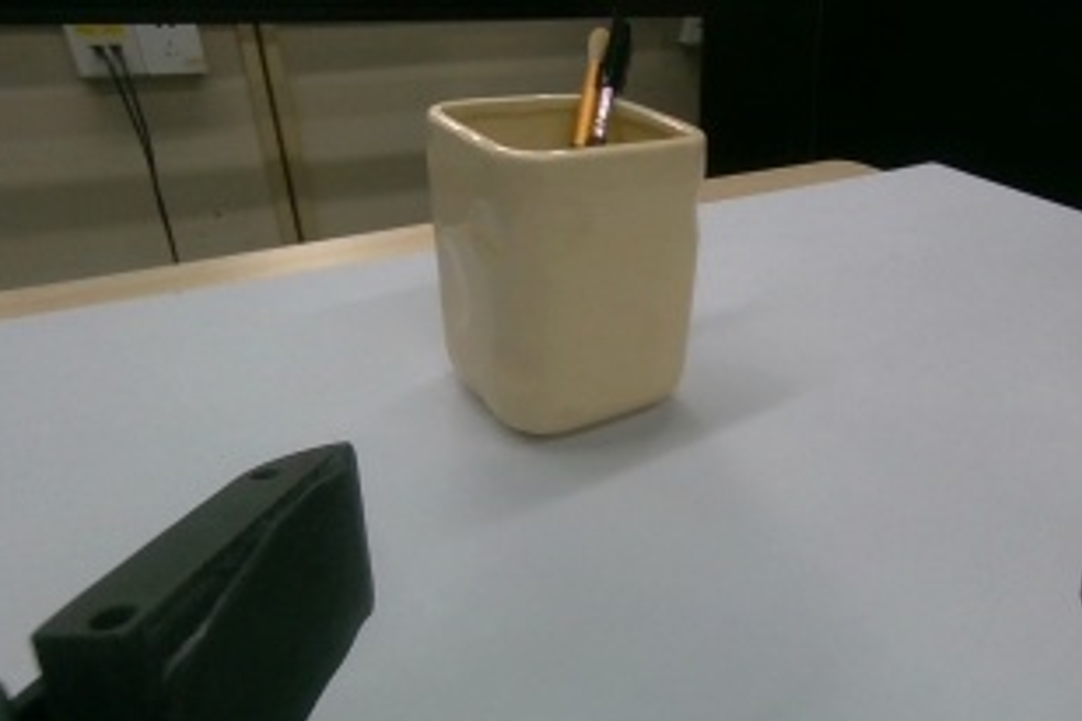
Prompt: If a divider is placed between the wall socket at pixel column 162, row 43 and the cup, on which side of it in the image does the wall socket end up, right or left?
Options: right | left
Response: left

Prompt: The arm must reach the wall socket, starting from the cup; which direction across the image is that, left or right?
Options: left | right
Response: left

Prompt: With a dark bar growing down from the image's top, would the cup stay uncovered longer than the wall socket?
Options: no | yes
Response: yes

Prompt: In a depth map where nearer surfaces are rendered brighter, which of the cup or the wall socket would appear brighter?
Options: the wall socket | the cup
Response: the cup

